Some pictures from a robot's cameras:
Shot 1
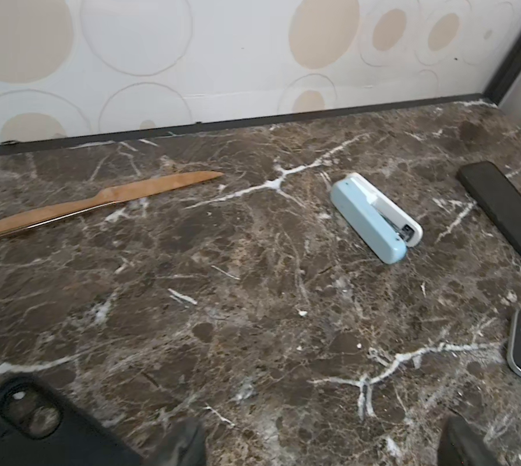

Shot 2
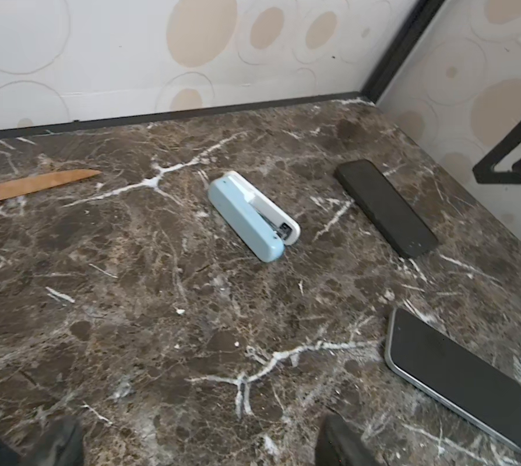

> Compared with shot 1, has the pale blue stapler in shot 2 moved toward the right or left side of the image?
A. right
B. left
B
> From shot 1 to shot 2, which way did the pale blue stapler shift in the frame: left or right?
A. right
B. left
B
